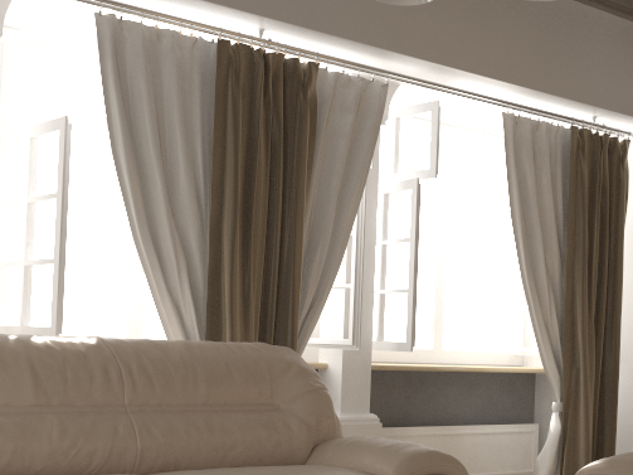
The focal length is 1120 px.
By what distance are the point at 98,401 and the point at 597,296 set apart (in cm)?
366

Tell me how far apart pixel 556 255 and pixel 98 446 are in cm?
346

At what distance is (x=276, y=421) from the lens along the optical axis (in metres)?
4.03

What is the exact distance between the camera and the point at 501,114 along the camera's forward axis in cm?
662

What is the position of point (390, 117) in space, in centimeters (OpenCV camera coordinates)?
(42, -66, 628)

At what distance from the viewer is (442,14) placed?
559 cm

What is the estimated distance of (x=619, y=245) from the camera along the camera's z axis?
6520 mm

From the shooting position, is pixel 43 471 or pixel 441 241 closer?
pixel 43 471

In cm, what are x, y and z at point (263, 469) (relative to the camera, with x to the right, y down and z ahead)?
(-17, 77, 366)

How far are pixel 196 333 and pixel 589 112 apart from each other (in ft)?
9.54

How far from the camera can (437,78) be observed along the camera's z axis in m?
5.85

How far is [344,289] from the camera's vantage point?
5.82m

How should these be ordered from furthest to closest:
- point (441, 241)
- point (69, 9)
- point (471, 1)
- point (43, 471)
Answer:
point (441, 241) > point (471, 1) > point (69, 9) > point (43, 471)

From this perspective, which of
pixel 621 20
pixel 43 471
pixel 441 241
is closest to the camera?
pixel 43 471

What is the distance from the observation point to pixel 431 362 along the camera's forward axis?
268 inches

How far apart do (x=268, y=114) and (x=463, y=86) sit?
138 cm

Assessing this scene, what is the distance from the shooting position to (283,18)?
4982 mm

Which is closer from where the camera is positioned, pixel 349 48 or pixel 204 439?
pixel 204 439

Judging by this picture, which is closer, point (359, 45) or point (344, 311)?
point (359, 45)

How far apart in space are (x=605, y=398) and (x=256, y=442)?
314 cm

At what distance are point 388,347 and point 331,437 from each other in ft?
6.02

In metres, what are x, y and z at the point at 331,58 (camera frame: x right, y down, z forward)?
(0.07, -0.83, 5.27)

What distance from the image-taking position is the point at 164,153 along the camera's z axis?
15.8 ft
